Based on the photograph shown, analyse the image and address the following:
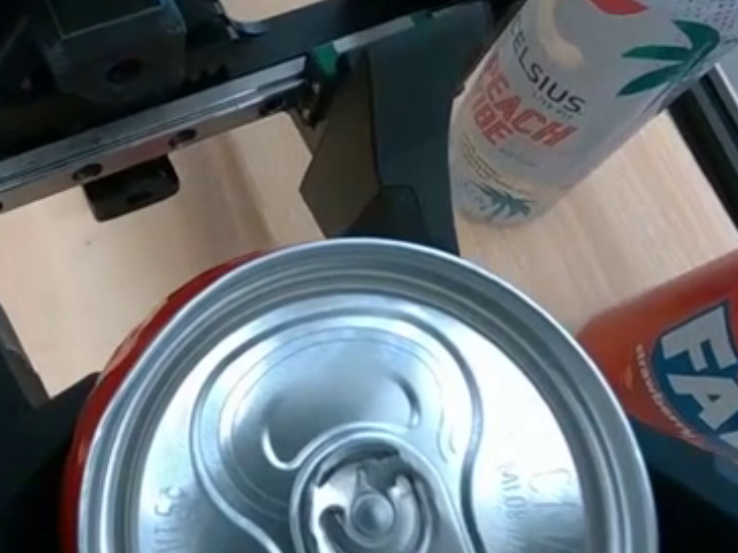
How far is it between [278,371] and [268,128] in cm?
25.2

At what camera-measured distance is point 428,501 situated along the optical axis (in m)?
0.06

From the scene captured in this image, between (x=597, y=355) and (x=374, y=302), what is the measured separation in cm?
21.6

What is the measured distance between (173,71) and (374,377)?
73mm

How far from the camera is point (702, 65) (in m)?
0.20

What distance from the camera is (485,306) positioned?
7.2cm

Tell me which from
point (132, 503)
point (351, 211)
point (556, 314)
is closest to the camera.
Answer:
point (132, 503)

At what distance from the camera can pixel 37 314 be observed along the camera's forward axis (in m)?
0.30

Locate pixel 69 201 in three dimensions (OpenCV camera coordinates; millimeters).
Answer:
(-154, -39, 320)

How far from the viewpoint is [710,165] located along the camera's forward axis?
1.203 feet

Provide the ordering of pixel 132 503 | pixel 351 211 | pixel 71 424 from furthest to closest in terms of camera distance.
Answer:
1. pixel 351 211
2. pixel 71 424
3. pixel 132 503

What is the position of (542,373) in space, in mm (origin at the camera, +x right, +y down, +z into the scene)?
(18, 10, 71)

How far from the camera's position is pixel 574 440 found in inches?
2.75

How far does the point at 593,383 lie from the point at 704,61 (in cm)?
15.6

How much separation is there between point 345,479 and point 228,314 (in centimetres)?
2.0

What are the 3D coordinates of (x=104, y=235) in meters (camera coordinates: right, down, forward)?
(-0.134, -0.021, 0.319)

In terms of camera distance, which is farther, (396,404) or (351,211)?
(351,211)

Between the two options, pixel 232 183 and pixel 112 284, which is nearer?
pixel 112 284

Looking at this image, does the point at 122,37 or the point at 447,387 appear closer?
the point at 447,387

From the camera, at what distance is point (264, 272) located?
68 millimetres

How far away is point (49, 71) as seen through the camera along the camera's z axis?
10.6 cm

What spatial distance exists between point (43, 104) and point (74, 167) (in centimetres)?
1.3

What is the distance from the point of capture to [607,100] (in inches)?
8.25
